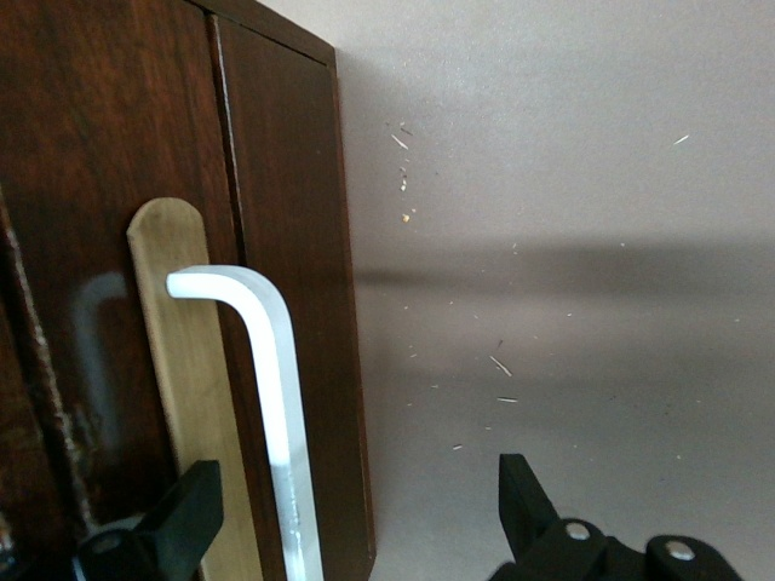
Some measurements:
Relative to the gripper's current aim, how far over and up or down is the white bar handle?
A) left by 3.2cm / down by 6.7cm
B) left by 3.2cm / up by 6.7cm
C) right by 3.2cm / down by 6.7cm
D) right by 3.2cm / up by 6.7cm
B
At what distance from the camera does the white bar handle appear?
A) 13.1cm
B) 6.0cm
A
